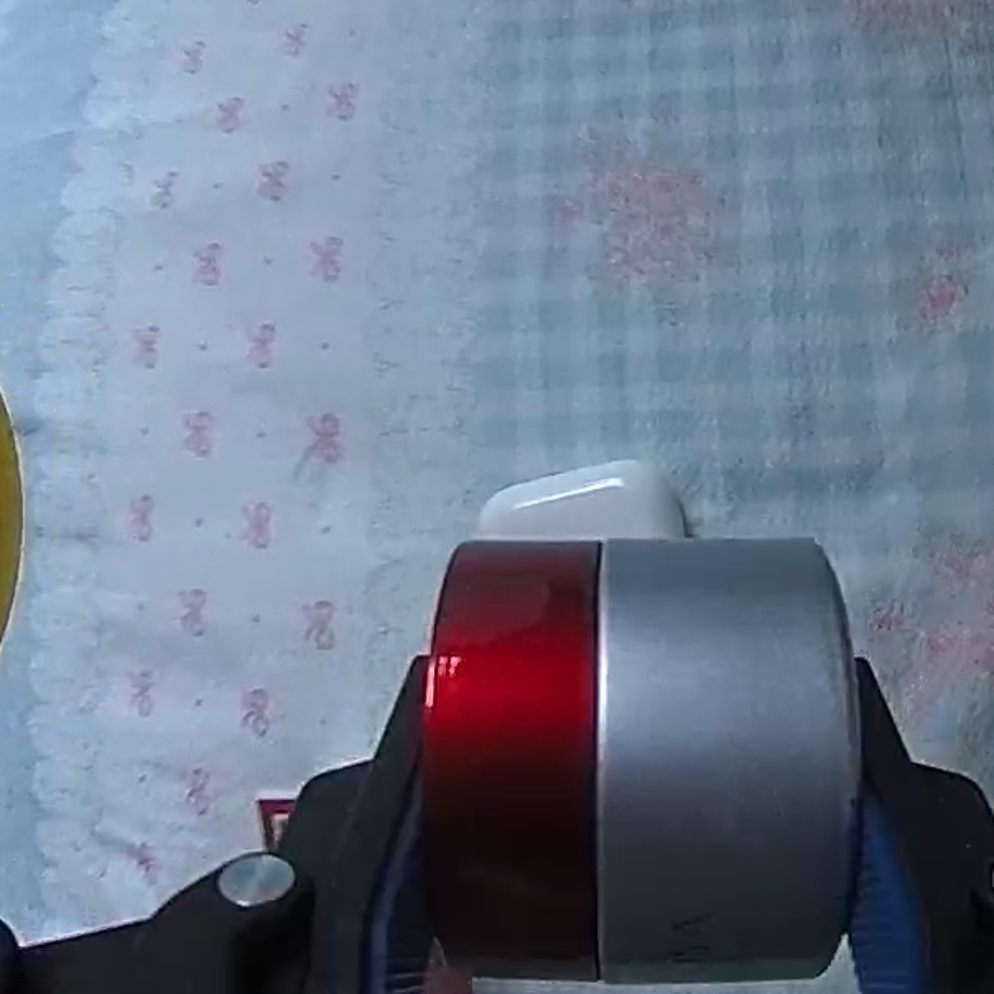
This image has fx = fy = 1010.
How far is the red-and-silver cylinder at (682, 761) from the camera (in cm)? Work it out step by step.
Real size ≈ 3.8 cm
Endpoints: (423, 761), (858, 761)
Apparent size = 858 - 423 = 435 px
Distance from the camera = focal length · real size / apparent size = 1010 · 3.8 / 435 = 8.8 cm
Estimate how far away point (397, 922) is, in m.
0.077
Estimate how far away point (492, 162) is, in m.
0.320
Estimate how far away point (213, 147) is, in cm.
33.9
